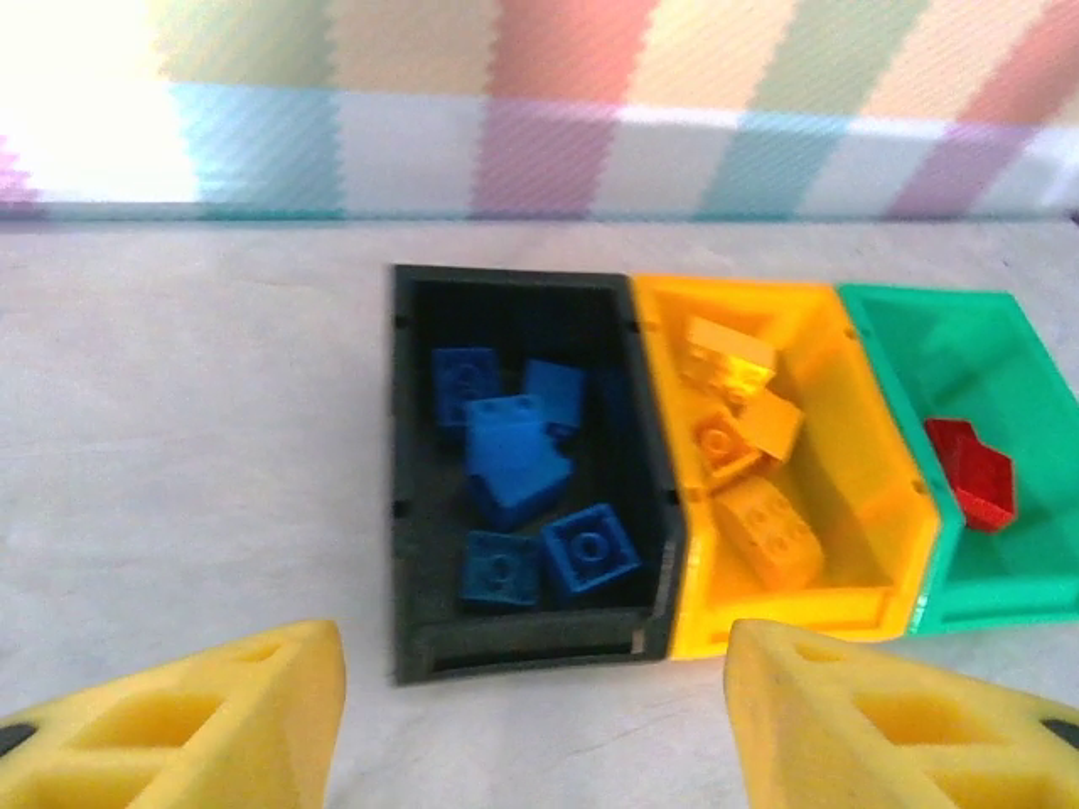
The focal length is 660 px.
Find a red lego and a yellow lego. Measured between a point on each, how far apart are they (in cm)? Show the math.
Red lego: pixel (980, 472), depth ≈ 35.9 cm
Yellow lego: pixel (759, 521), depth ≈ 34.0 cm
Gap across the image ≈ 13.0 cm
Depth gap = 35.9 − 34.0 = 1.9 cm
Straight-line distance = √(gap across the image² + depth gap²) = √(13.0² + 1.9²) = 13.1 cm
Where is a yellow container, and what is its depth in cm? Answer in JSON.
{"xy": [852, 481], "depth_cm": 33.8}
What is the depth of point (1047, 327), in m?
0.505
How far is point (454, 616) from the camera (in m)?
0.308
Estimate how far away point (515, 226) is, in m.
0.456
